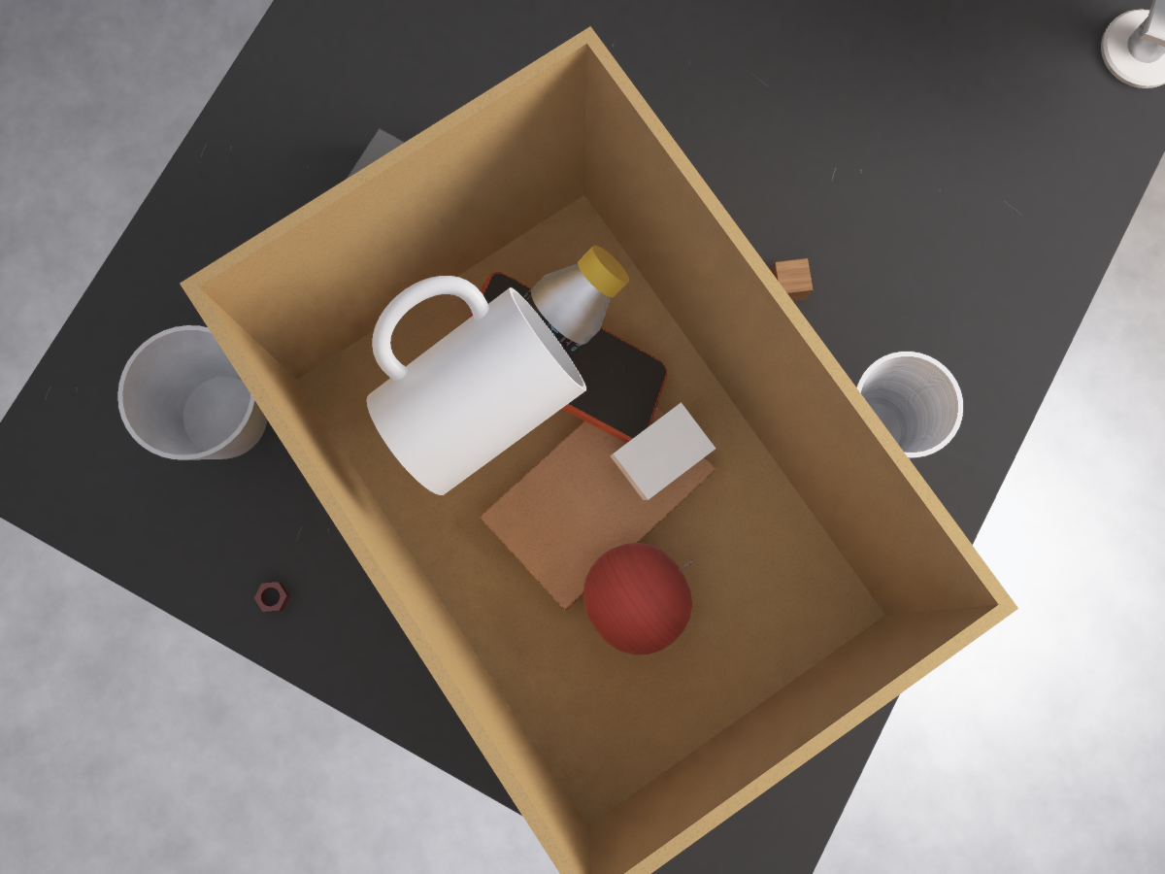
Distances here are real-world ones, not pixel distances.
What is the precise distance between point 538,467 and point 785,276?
8.64 inches

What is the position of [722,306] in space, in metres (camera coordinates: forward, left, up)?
(0.701, -0.085, 0.079)

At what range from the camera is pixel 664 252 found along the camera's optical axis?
74.5cm

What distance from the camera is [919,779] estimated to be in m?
1.48

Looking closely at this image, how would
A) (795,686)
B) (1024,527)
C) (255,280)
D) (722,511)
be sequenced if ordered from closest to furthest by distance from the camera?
1. (255,280)
2. (795,686)
3. (722,511)
4. (1024,527)

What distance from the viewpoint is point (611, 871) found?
58.2 centimetres

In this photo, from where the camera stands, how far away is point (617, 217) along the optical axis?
798 mm

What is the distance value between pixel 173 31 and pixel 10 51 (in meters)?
0.23

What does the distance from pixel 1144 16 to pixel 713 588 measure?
53.7cm

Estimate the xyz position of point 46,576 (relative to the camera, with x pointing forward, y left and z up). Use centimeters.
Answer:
(152.1, 70.2, -18.2)

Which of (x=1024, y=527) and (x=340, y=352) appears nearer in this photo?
(x=340, y=352)

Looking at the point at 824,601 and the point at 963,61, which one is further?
the point at 963,61

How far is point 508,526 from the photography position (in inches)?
30.86

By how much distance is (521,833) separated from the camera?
1.47 m

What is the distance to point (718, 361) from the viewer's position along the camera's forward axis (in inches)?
31.01

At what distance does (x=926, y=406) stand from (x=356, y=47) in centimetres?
49.0

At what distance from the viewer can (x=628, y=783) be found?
2.541ft

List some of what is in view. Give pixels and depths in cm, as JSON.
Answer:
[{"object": "nut", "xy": [264, 589], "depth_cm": 78.9}, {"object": "box", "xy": [580, 510], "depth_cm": 78.6}]
